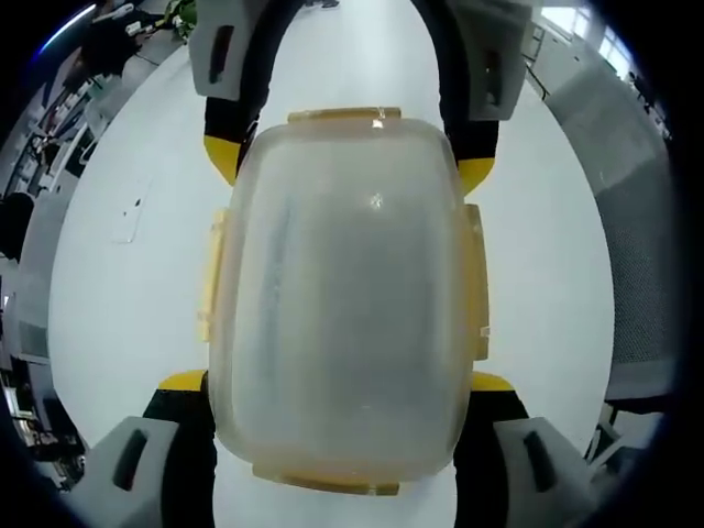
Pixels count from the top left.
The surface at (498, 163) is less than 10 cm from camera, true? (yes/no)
no

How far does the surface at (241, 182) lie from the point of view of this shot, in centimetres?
about 11.3 cm

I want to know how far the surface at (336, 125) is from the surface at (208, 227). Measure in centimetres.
about 14.0 cm

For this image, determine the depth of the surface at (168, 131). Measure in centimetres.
about 23.8 cm

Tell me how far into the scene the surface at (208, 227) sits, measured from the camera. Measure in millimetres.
about 179 mm

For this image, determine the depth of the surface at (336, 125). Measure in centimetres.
about 11.6 cm

